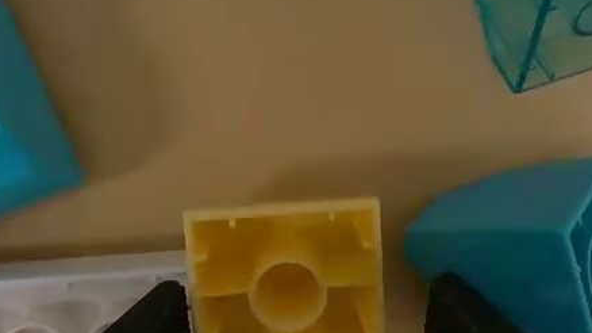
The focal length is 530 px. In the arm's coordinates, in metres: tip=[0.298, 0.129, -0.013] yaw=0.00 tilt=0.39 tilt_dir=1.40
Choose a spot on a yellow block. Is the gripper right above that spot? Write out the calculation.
Yellow block: pixel (288, 318)
Going straight down, the gripper lands at: (310, 306)
Offset right in the image ≈ -0.004 m
Offset up in the image ≈ 0.005 m (measured in the arm's xy plane; from this camera angle, the point appears below the landing spot)
Image right, in the arm's axes = (cos(yaw), sin(yaw)) = (cos(0.00), sin(0.00)) = (1.000, 0.000)
Image up, in the arm's axes = (-sin(yaw), cos(yaw)) = (0.000, 1.000)
Move = offset right × image right + offset up × image up = -0.004 × (1.000, 0.000) + 0.005 × (0.000, 1.000) = (-0.004, 0.005) m
New position = tip + move = (0.298, 0.129) + (-0.004, 0.005) = (0.294, 0.134) m
Length of the move = √((-0.004)² + 0.005²) = 0.006 m
Lined up (within 0.02 m)? 0.006 < 0.02, so yes
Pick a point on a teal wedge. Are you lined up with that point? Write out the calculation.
Teal wedge: pixel (514, 230)
Going straight down, the gripper lands at: (310, 306)
Offset right in the image ≈ 0.030 m
Offset up in the image ≈ 0.018 m
Image right, in the arm's axes = (cos(yaw), sin(yaw)) = (cos(0.00), sin(0.00)) = (1.000, 0.000)
Image up, in the arm's axes = (-sin(yaw), cos(yaw)) = (0.000, 1.000)
Move = offset right × image right + offset up × image up = 0.030 × (1.000, 0.000) + 0.018 × (0.000, 1.000) = (0.030, 0.018) m
New position = tip + move = (0.298, 0.129) + (0.030, 0.018) = (0.328, 0.147) m
Length of the move = √(0.030² + 0.018²) = 0.035 m
Lined up (within 0.02 m)? 0.035 ≥ 0.02, so no
